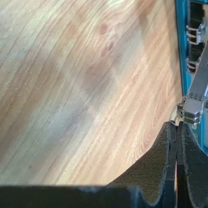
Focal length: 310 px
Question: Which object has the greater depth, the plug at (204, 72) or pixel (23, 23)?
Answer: The plug at (204, 72).

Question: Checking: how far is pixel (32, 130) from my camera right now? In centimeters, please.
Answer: About 12.3 centimeters.

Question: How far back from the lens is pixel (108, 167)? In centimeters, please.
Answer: About 18.8 centimeters.

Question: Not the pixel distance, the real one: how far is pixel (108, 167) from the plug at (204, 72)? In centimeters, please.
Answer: About 7.9 centimeters.

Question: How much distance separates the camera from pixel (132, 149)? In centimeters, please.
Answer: About 21.1 centimeters.

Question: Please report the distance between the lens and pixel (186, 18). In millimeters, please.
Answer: About 197 millimeters.

